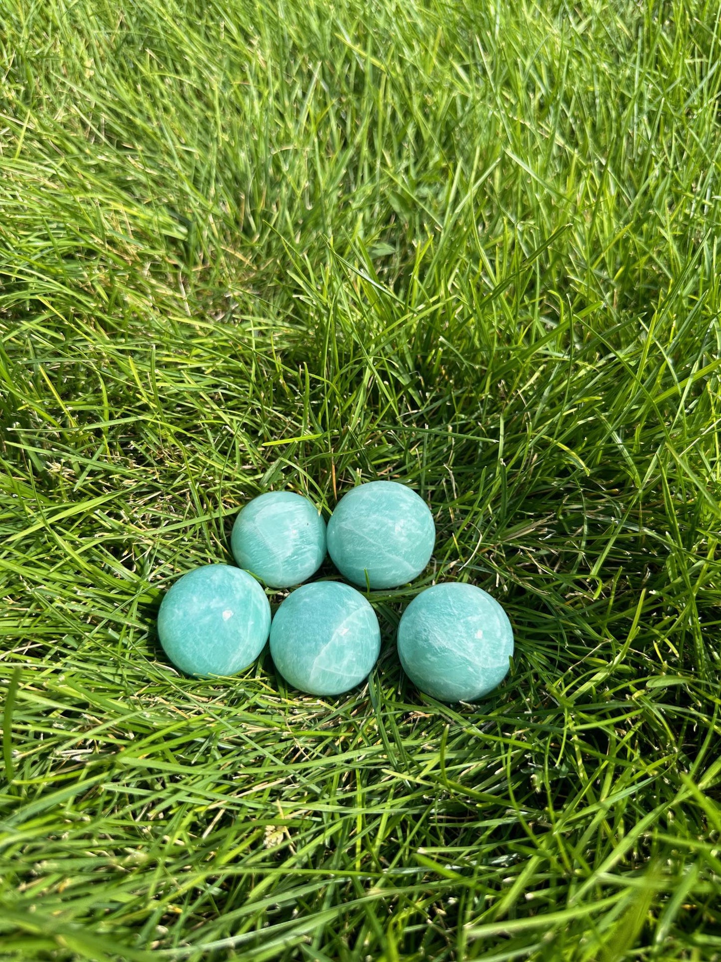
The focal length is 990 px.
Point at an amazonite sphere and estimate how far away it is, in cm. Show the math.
Pixel: (455, 642)
Edge pixels: (434, 585), (475, 699)
Span in pixels = √((475 − 434)² + (699 − 585)²) = 121 px
Actual span ≈ 5.0 cm
Distance from the camera = focal length × actual span / span in pixels = 990 × 5.0 / 121 = 40.9 cm
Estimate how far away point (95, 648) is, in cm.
42.0
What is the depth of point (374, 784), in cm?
39.1
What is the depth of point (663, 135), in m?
0.53
